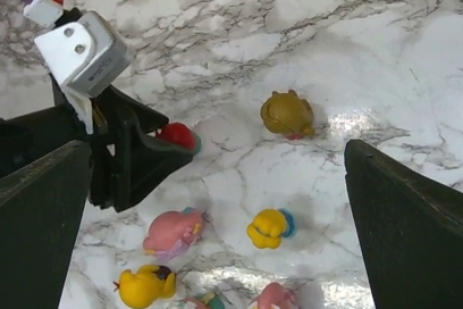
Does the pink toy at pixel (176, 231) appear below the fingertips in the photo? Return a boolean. True.
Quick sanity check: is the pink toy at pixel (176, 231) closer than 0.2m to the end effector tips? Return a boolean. False
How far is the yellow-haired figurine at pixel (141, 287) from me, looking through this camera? 0.401m.
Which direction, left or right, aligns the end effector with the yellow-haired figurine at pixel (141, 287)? Left.
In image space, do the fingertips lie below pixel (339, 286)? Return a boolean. False.
